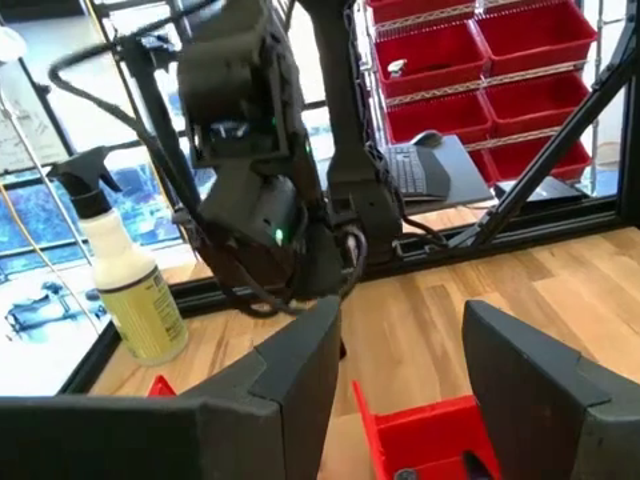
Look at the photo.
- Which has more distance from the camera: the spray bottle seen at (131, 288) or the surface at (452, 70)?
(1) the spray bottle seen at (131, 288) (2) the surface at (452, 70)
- 2
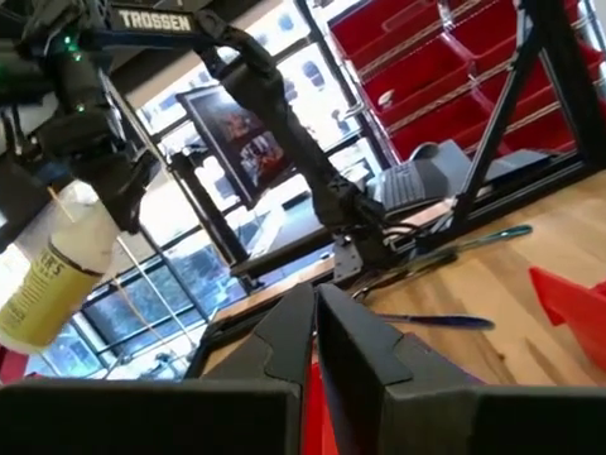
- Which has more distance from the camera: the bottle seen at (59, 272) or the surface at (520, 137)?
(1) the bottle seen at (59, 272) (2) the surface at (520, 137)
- 2
